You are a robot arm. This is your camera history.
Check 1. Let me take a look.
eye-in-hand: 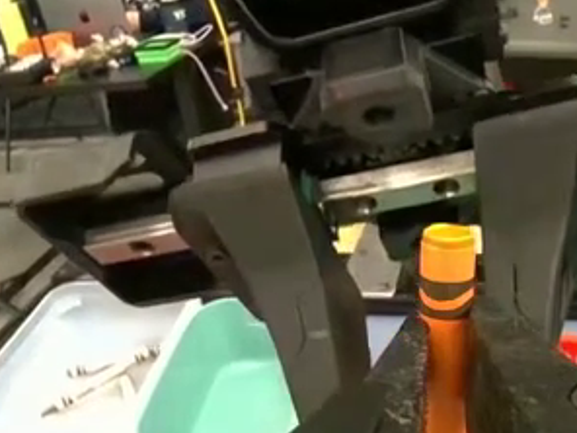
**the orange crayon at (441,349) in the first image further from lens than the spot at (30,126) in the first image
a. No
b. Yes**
a

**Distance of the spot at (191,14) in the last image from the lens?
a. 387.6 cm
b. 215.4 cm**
b

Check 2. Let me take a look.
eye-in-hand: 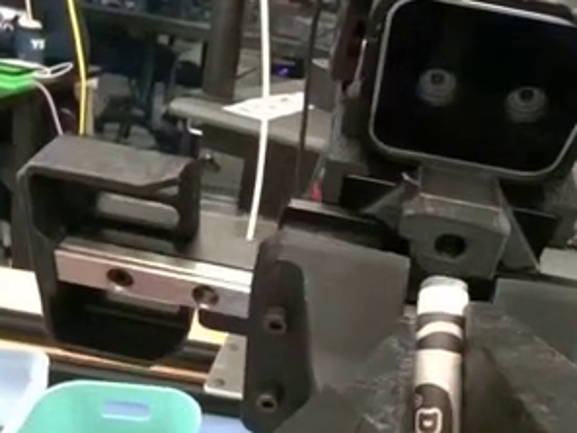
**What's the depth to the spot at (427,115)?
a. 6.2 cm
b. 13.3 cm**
b

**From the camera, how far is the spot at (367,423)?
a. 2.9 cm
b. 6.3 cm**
b

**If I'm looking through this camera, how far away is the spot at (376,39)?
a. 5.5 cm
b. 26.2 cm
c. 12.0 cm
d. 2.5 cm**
c

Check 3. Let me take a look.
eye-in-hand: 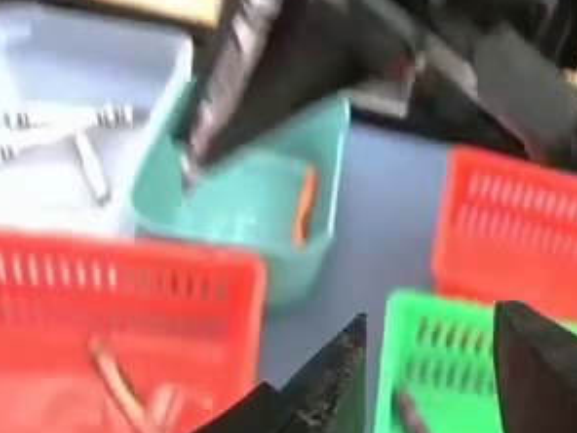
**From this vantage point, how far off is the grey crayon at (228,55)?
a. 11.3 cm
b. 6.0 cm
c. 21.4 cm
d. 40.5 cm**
c

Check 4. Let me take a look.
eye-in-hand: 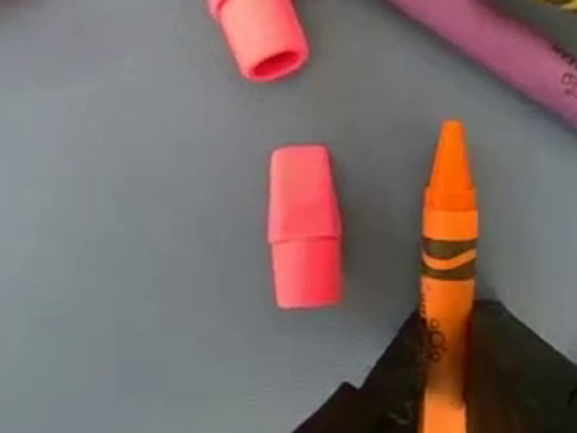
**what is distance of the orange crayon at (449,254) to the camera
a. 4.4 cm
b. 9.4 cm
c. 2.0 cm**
b

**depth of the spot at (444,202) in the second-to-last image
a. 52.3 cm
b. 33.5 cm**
b

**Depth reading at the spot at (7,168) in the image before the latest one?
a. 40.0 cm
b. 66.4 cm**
a

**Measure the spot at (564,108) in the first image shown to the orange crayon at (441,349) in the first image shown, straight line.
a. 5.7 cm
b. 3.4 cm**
a

